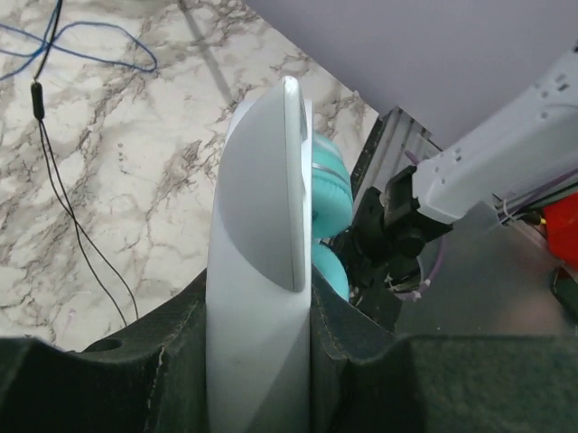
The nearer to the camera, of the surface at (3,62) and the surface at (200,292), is the surface at (200,292).
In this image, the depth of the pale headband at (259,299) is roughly 10 centimetres.
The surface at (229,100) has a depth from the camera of 56 centimetres.
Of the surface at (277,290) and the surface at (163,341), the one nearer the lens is the surface at (163,341).
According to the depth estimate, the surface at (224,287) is 10 centimetres from the camera.
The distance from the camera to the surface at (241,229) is 11 centimetres.
